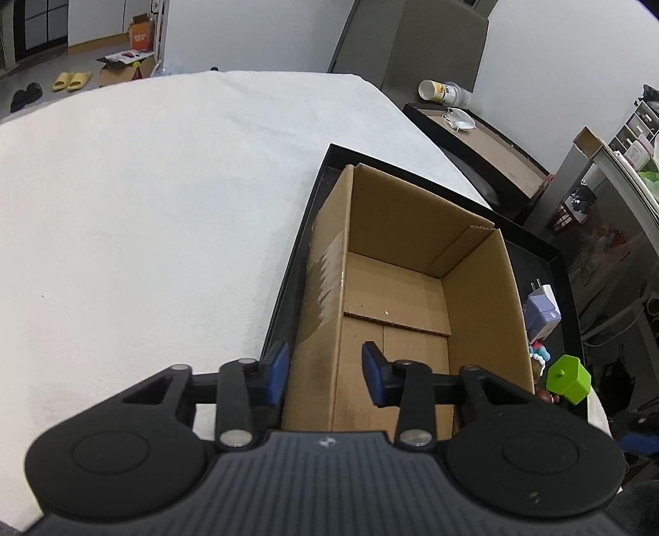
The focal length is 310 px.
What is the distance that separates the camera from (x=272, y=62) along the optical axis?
51.81 inches

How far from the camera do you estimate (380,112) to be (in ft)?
1.78

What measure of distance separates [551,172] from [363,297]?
0.86 metres

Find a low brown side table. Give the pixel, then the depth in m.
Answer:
(474, 140), 0.719 m

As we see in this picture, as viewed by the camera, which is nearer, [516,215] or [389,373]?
[389,373]

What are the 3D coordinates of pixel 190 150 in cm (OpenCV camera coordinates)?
(-17.3, -16.1, 34.2)

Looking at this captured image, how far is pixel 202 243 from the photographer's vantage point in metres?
0.28

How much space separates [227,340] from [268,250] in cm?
9.9

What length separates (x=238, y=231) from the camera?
0.968 feet

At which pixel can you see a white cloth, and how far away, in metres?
(144, 206), 0.277 metres

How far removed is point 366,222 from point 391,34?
0.76 meters

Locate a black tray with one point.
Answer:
[297, 264]

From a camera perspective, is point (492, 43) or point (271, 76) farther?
point (492, 43)

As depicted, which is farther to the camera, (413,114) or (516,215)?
(413,114)

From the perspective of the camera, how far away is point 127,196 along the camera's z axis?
0.28 metres

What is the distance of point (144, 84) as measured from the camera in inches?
16.02

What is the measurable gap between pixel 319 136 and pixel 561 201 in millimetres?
474

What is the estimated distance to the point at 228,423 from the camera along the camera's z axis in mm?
65

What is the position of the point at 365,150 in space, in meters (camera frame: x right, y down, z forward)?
(0.060, -0.194, 0.444)

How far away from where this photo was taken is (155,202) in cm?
28.4
